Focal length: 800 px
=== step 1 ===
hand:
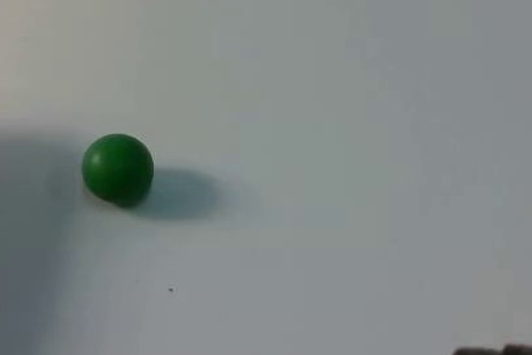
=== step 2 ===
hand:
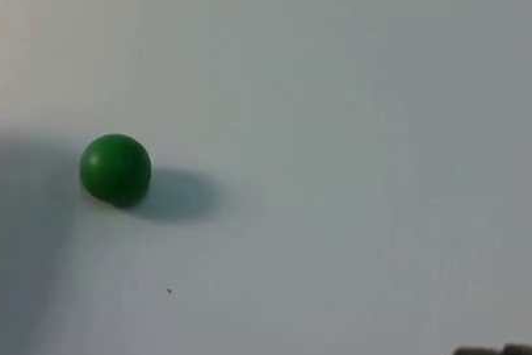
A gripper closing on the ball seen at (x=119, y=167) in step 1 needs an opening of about 4 centimetres.
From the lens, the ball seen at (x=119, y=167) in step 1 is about 48 centimetres away.
